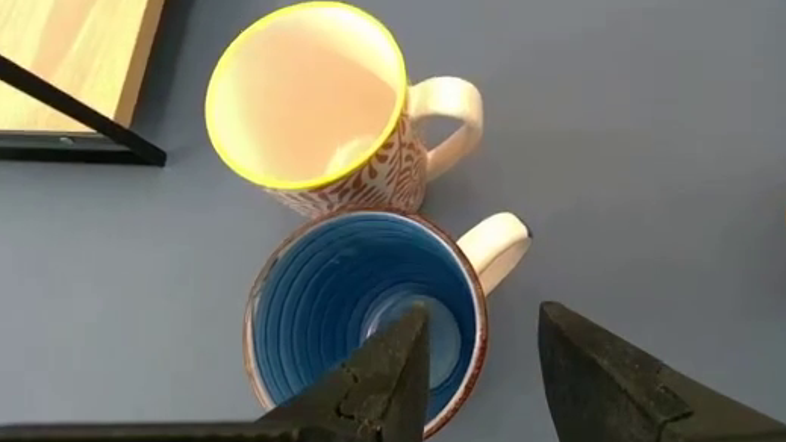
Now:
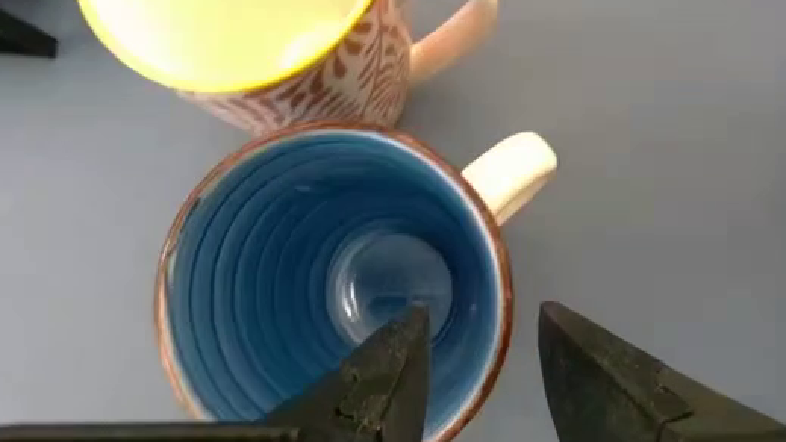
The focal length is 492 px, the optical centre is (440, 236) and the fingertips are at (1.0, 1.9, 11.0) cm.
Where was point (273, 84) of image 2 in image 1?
[327, 183]
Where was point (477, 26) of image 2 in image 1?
[468, 141]
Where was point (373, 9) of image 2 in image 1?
[396, 132]
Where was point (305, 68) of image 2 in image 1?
[349, 172]
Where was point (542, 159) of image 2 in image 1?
[515, 229]
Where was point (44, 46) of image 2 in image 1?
[158, 158]
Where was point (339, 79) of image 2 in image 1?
[372, 179]
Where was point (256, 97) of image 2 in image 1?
[316, 192]
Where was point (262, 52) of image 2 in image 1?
[322, 162]
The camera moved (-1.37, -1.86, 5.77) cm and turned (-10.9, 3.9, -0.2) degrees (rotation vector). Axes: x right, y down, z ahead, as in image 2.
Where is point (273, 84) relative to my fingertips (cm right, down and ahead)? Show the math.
Match in image 1: (327, 183)
Lens distortion: small, but the parallax is too slight for a reliable depth
Estimated depth ≈ 12.3 cm
Right of the camera = (x - centre x) × depth / focal length = (273 - 440) × 12.3 / 492 = -4.2 cm
Down from the camera = (y - centre y) × depth / focal length = (84 - 236) × 12.3 / 492 = -3.8 cm
Offset = (right, down, depth) - fingertips = (-4.2, -3.8, 12.3) - (1.0, 1.9, 11.0) = (-5.2, -5.7, 1.3) cm
Between the fingers? no
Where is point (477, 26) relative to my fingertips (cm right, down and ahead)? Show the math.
Match in image 1: (468, 141)
Lens distortion: small
Without the rotation = (468, 141) rotated by (10.9, -3.9, 0.2) degrees = (436, 39)
Parallax in x = 436 - 477 = -41 px
Pixels from centre = 436 - 440 = -4 px
Depth = (focal length × move right - pixels from centre × move ahead) / parallax = (492 × (-1.37) - (-4) × 5.77) / (-41) = (-674.04 - (-23.08)) / (-41) = -650.96 / (-41) = 15.9 cm
Right of the camera = (x - centre x) × depth / focal length = (477 - 440) × 15.9 / 492 = 1.2 cm
Down from the camera = (y - centre y) × depth / focal length = (26 - 236) × 15.9 / 492 = -6.8 cm
Offset = (right, down, depth) - fingertips = (1.2, -6.8, 15.9) - (1.0, 1.9, 11.0) = (0.2, -8.7, 4.9) cm
Between the fingers? no
